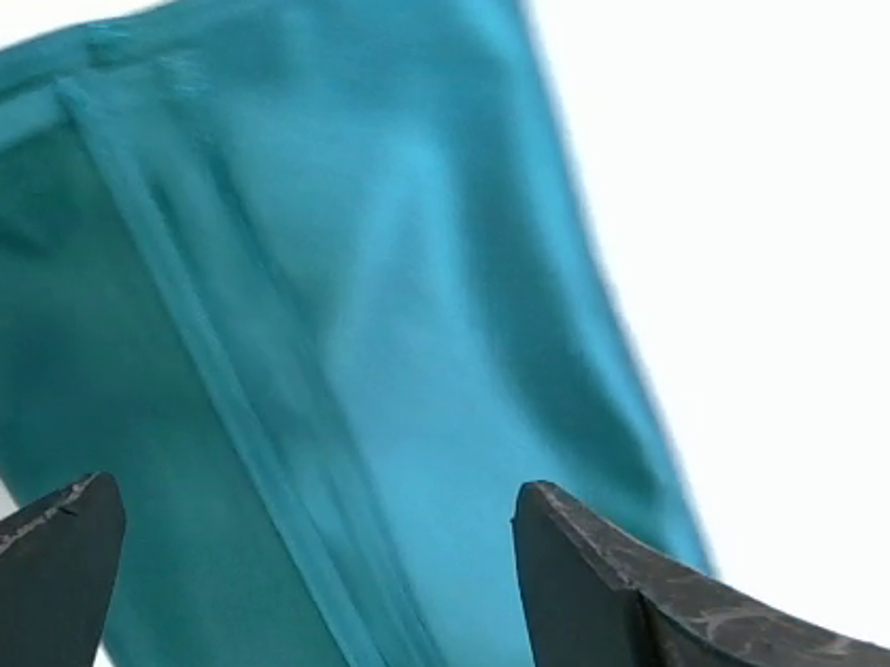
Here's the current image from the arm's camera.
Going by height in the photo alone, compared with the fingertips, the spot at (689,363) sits higher.
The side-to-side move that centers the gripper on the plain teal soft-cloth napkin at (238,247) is 22 mm left.
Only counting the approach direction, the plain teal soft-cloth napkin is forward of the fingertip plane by 85 mm.
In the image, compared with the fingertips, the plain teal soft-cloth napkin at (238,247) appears higher.
